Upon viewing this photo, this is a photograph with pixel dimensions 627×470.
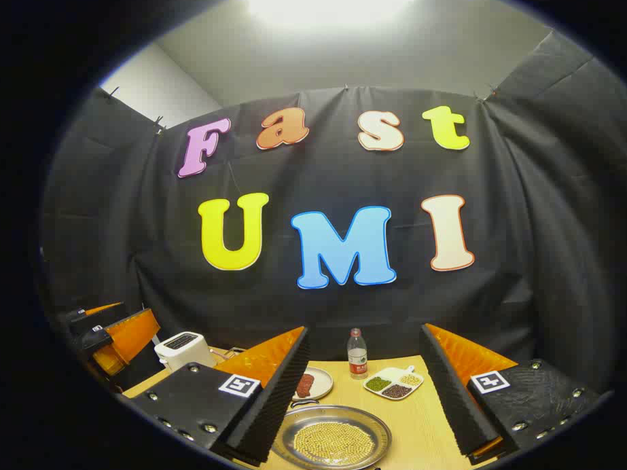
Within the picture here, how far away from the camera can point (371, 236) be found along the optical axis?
70.9 cm

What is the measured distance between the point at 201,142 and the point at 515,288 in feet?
5.129

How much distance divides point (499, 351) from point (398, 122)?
1165 millimetres

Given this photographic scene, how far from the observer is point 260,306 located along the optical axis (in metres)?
0.783

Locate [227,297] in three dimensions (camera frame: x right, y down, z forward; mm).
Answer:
(-358, 275, 809)

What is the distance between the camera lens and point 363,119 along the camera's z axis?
77.0 cm

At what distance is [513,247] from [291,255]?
85.4cm

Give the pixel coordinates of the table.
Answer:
(414,426)

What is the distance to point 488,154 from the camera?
632 mm

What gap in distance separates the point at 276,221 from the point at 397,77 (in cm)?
137.9

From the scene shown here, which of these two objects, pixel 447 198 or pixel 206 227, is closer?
pixel 447 198

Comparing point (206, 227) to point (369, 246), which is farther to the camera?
point (206, 227)

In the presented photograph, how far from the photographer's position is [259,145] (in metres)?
0.857

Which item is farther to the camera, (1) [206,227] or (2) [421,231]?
(1) [206,227]

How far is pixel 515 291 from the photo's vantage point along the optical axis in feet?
1.761

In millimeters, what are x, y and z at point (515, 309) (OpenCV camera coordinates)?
(755, 333, 523)

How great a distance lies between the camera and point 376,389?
47.4 cm

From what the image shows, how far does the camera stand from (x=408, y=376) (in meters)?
0.499
